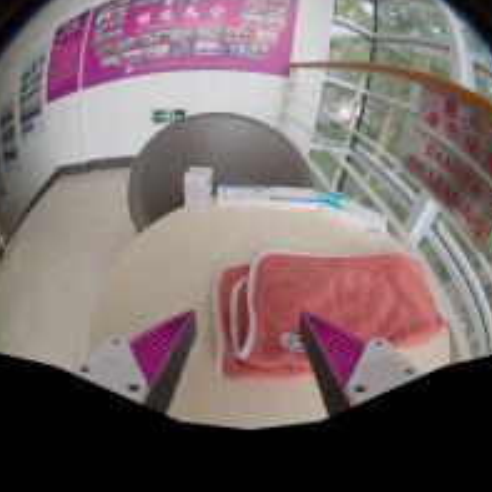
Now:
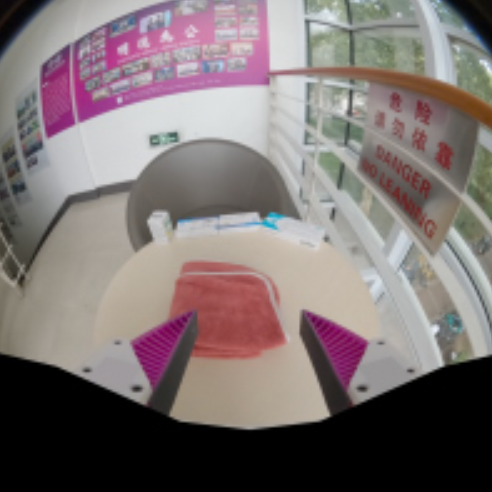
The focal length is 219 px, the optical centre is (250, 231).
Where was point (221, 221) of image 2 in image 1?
[274, 192]
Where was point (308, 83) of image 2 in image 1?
[325, 82]
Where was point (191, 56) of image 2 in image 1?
[213, 35]
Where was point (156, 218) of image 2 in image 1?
[196, 174]
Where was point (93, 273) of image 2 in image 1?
[77, 251]
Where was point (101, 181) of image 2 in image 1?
[94, 154]
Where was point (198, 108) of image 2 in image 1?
[210, 88]
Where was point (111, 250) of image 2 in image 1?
[98, 228]
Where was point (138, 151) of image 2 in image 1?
[139, 125]
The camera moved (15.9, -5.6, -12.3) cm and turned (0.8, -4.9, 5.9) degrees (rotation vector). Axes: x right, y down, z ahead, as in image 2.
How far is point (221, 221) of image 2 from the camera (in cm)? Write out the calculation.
Same point in image 1: (274, 192)
Lens distortion: small
Corrected for the turn = (274, 192) rotated by (-0.8, 4.9, -5.9) degrees = (289, 191)
Disparity in x = 289 - 221 = 68 px
Pixels from centre = 289 - 250 = 39 px
Depth = (focal length · move right - pixels from centre · move ahead) / disparity = (219 · 15.9 - 39 · (-12.3)) / 68 = (3482.1 - (-479.7)) / 68 = 3961.8 / 68 = 58.3 cm
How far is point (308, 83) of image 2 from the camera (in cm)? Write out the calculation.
Same point in image 1: (325, 82)
Lens distortion: too large to triangulate
Depth ≈ 185.1 cm
